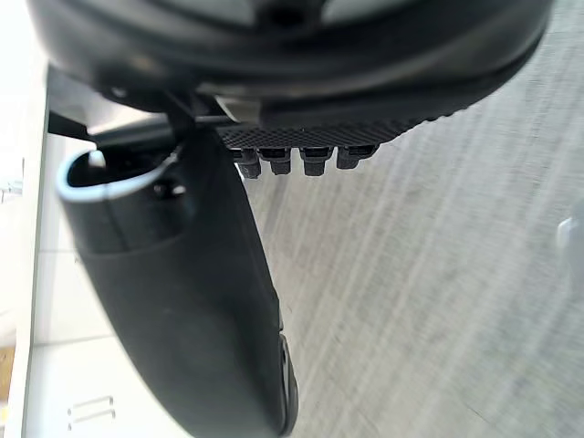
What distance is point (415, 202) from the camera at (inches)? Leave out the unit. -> 28.1
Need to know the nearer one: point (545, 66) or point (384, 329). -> point (545, 66)
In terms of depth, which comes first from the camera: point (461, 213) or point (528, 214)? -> point (528, 214)
